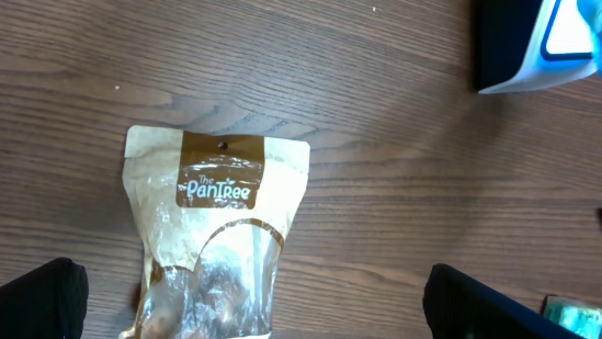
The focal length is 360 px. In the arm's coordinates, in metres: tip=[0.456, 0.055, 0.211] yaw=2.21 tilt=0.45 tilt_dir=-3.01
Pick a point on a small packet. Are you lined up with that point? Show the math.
Small packet: at (215, 187)
Where the gripper would land: (195, 180)
Offset right in the picture ≈ 0.015 m
Offset up in the picture ≈ -0.006 m
Picture right, in the arm's axes = (cos(yaw), sin(yaw)) = (cos(2.21), sin(2.21)) = (-0.597, 0.803)
Picture up, in the arm's axes = (-sin(yaw), cos(yaw)) = (-0.803, -0.597)
Move = offset right × picture right + offset up × picture up = 0.015 × (-0.597, 0.803) + (-0.006) × (-0.803, -0.597) = (-0.004, 0.016) m
Target = tip + move = (0.456, 0.055) + (-0.004, 0.016) = (0.452, 0.071) m
Distance to move = √((-0.004)² + 0.016²) = 0.016 m
Lined up (within 0.02 m)? 0.016 < 0.02, so yes
